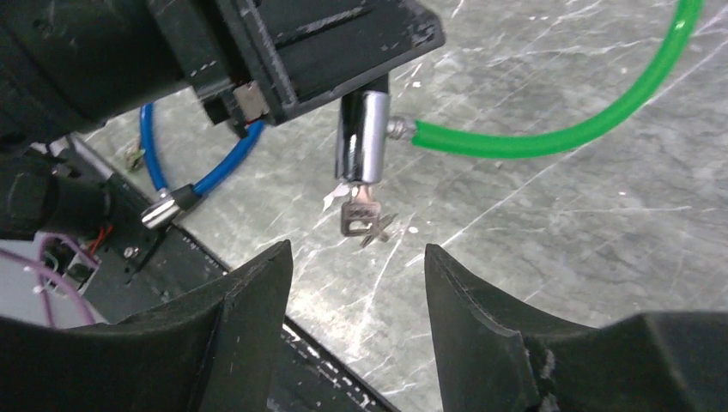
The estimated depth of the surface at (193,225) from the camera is 40.2 centimeters.
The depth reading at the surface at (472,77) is 35.0 centimeters.
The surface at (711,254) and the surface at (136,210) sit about 53.7 centimeters from each other.
